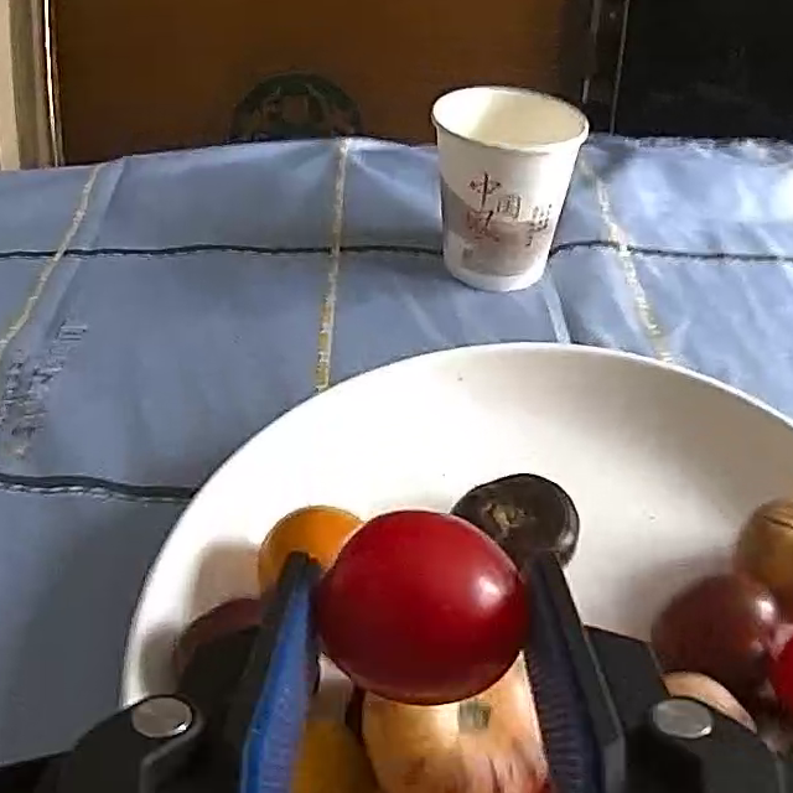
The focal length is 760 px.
**A robot reported the paper cup as the less distant object compared with the red tomato at (423, 607). Was that report accurate?**
no

**Scrolling through this picture from its upper end, which of the paper cup or the red tomato at (423, 607) do you come across first?**
the paper cup

**A curtain is raised over the photo from its bottom edge. Which of the paper cup or the red tomato at (423, 607) gets covered first?**
the red tomato

**A list sorted from nearest to farthest from the camera puts the paper cup before the red tomato at (423, 607). Is that order wrong or correct?**
wrong

